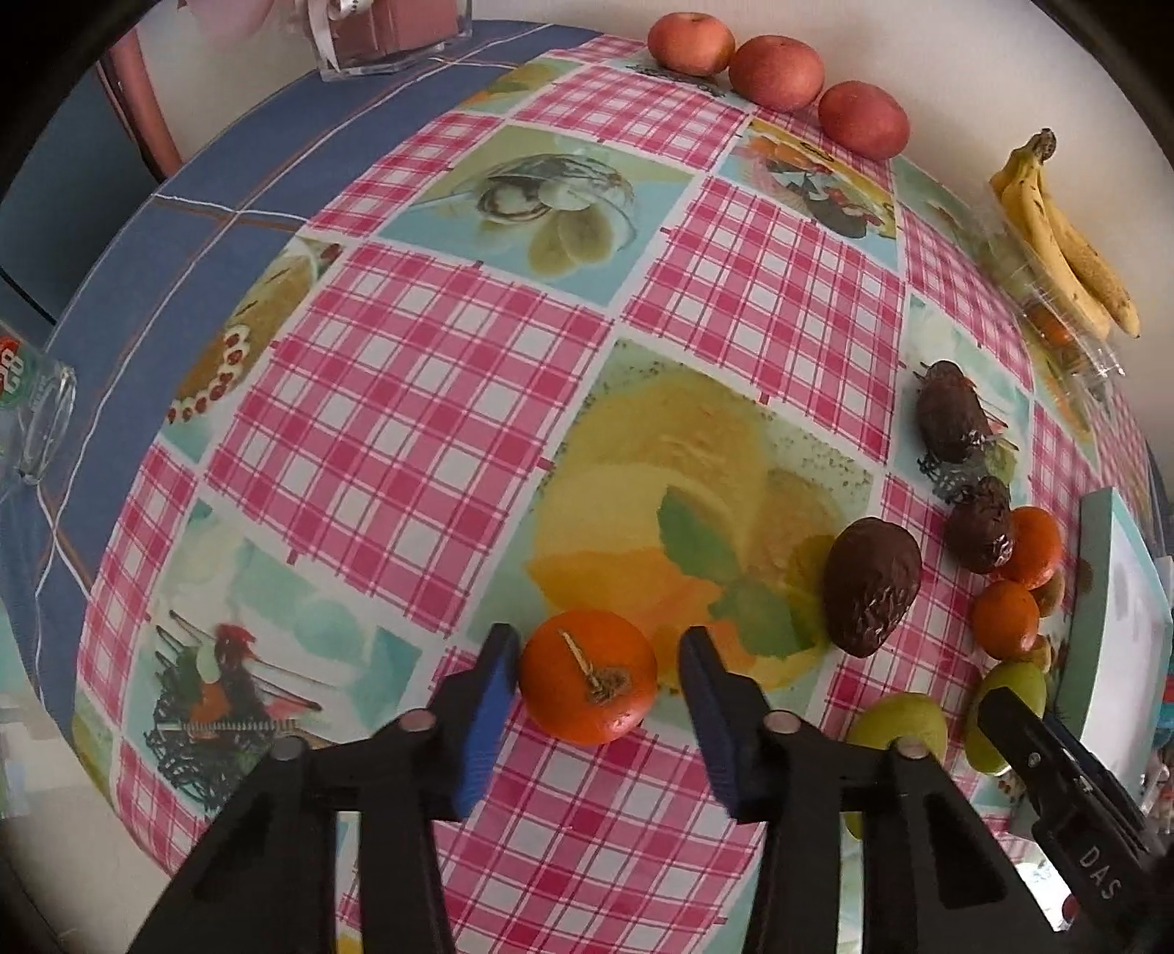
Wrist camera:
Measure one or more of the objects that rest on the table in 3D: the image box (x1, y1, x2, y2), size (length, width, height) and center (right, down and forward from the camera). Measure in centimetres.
- dark wrinkled avocado: [822, 517, 922, 657], [4.1, 2.7, 3.0], [8.7, 3.4, 12.1] cm

